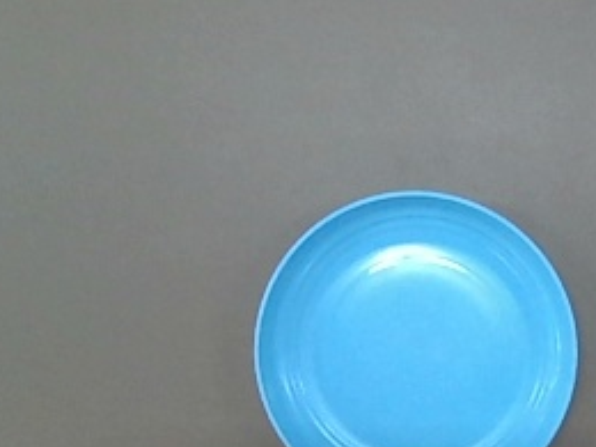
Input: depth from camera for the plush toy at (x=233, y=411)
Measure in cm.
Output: plush toy not found
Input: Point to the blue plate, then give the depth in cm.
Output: (x=416, y=354), 55.2 centimetres
